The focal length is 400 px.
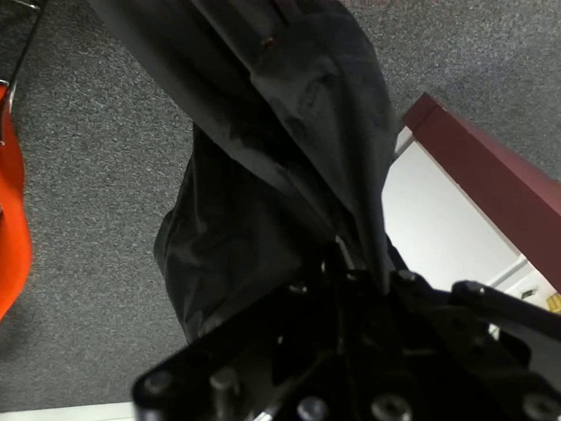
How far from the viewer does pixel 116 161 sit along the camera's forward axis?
1.573m

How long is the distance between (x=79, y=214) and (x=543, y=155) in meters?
2.687

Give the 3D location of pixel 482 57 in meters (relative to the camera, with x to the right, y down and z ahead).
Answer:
(0.904, -0.688, 1.789)

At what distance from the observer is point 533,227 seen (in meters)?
1.347

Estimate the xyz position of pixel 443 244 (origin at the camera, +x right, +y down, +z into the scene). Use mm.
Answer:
(657, 135, 1608)

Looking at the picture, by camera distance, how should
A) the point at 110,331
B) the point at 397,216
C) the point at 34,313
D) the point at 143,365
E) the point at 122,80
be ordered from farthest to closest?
the point at 143,365 > the point at 110,331 > the point at 34,313 > the point at 397,216 > the point at 122,80

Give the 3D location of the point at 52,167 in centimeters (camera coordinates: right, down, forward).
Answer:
(-85.7, -16.2, 150.3)

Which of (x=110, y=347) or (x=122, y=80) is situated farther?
(x=110, y=347)

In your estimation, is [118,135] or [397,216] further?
[397,216]

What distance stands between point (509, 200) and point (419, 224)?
0.379 m

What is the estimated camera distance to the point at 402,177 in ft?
6.034

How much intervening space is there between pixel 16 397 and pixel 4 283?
229.5 centimetres

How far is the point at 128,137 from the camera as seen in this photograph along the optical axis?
1515 millimetres

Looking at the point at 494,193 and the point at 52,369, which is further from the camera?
the point at 52,369

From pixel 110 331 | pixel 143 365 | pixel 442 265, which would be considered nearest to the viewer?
pixel 442 265

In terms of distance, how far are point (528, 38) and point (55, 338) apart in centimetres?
285.9

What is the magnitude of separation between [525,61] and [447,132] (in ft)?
2.067

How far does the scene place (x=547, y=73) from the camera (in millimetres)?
2011

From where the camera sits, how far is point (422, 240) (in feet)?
5.544

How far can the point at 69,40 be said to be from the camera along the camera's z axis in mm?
1218

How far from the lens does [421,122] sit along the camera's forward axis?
1809 millimetres

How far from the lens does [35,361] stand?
2.348m

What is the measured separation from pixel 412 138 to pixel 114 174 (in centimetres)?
131.4
